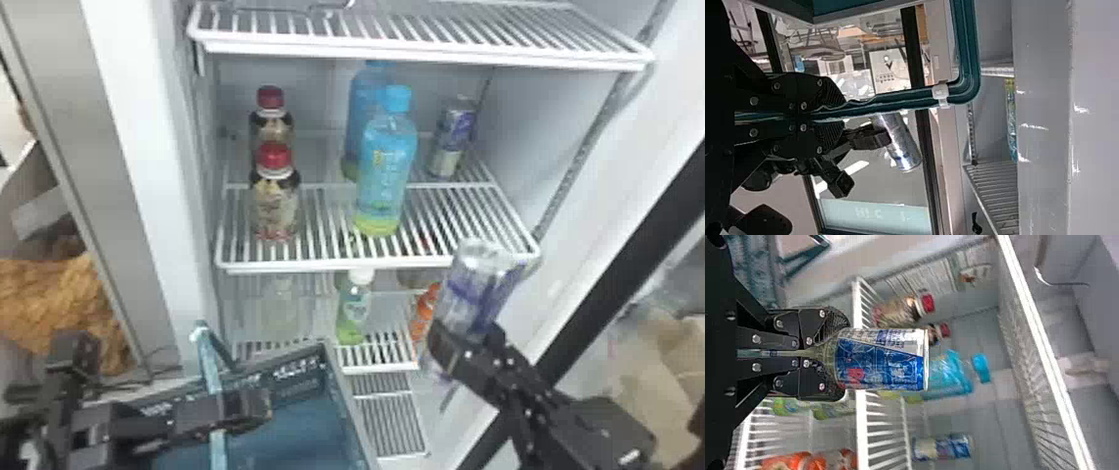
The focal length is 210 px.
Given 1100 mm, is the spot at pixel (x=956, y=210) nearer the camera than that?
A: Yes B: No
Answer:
A
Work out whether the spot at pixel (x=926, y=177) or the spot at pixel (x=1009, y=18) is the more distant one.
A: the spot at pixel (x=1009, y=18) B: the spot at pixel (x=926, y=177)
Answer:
B
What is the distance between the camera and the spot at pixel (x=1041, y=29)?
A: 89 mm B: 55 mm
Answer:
A
